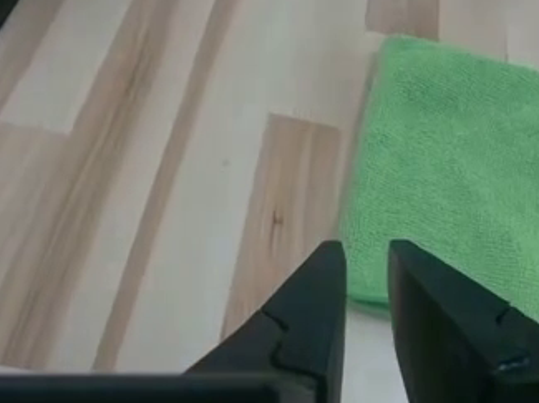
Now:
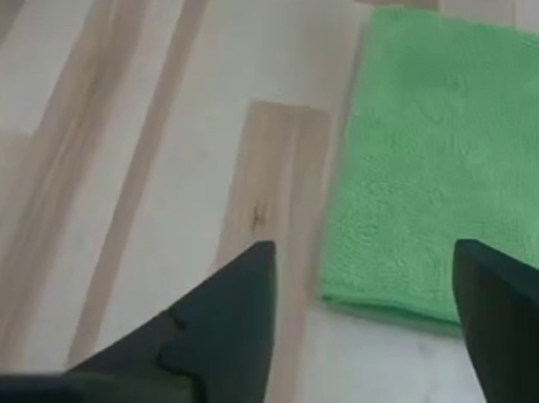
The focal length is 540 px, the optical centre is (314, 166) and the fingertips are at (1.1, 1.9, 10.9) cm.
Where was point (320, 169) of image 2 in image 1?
[333, 180]
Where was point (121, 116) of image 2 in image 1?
[150, 123]
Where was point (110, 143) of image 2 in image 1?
[139, 147]
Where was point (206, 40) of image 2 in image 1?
[229, 57]
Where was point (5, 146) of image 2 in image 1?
[42, 145]
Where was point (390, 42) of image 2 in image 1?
[398, 68]
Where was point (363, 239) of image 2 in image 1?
[374, 244]
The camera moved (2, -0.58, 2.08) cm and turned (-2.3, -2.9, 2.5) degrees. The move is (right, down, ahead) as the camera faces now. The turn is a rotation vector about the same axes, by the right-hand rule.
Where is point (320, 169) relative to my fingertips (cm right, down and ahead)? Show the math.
Same point in image 1: (333, 180)
Lens distortion: small
Corrected for the turn = (333, 180) rotated by (2.3, 2.9, -2.5) degrees = (361, 157)
Parallax in x = 361 - 320 = 41 px
Pixels from centre = 361 - 314 = 47 px
Depth = (focal length * move right - pixels from centre * move ahead) / parallax = (540 * 2 - 47 * 2.08) / 41 = (1080 - 97.76) / 41 = 982.24 / 41 = 24.0 cm
Right of the camera = (x - centre x) * depth / focal length = (320 - 314) * 24.0 / 540 = 0.3 cm
Down from the camera = (y - centre y) * depth / focal length = (169 - 166) * 24.0 / 540 = 0.1 cm
Offset = (right, down, depth) - fingertips = (0.3, 0.1, 24.0) - (1.1, 1.9, 10.9) = (-0.8, -1.8, 13.1) cm
Between the fingers? no
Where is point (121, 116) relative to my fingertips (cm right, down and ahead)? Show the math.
Same point in image 1: (150, 123)
Lens distortion: small
Corrected for the turn = (150, 123) rotated by (2.3, 2.9, -2.5) degrees = (177, 108)
Parallax in x = 177 - 121 = 56 px
Pixels from centre = 177 - 314 = -137 px
Depth = (focal length * move right - pixels from centre * move ahead) / parallax = (540 * 2 - (-137) * 2.08) / 56 = (1080 - (-284.96)) / 56 = 1364.96 / 56 = 24.4 cm
Right of the camera = (x - centre x) * depth / focal length = (121 - 314) * 24.4 / 540 = -8.7 cm
Down from the camera = (y - centre y) * depth / focal length = (116 - 166) * 24.4 / 540 = -2.3 cm
Offset = (right, down, depth) - fingertips = (-8.7, -2.3, 24.4) - (1.1, 1.9, 10.9) = (-9.8, -4.2, 13.5) cm
Between the fingers? no
